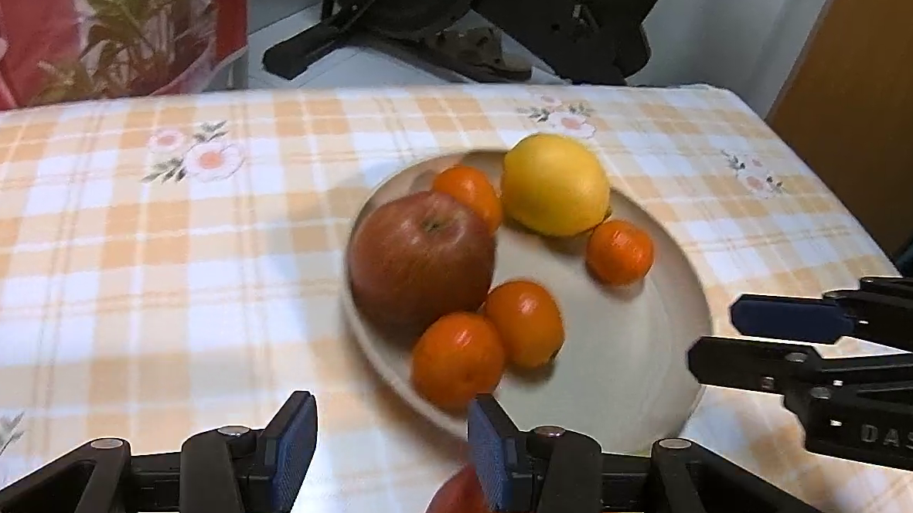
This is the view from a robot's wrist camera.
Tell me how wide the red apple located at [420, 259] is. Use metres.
0.065 metres

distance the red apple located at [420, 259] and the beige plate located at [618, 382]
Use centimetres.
12.2 centimetres

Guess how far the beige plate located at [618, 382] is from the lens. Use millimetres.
270 millimetres

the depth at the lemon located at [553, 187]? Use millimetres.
298 millimetres

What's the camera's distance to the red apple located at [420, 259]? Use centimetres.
23.7 centimetres

